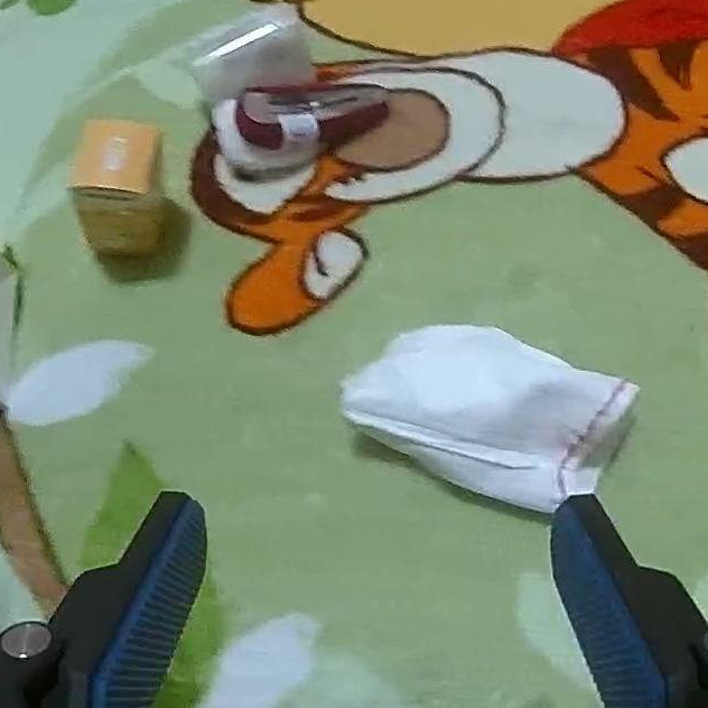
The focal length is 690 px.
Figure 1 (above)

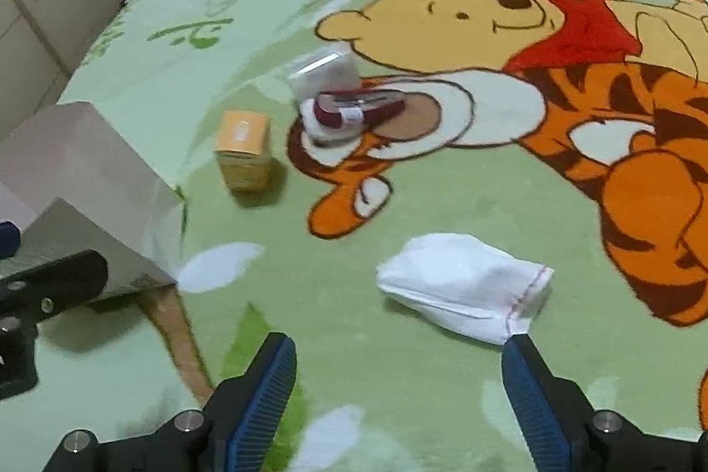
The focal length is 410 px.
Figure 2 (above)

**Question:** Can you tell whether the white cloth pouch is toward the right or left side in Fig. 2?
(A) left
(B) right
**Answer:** B

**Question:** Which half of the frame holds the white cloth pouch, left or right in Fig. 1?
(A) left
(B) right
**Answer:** B

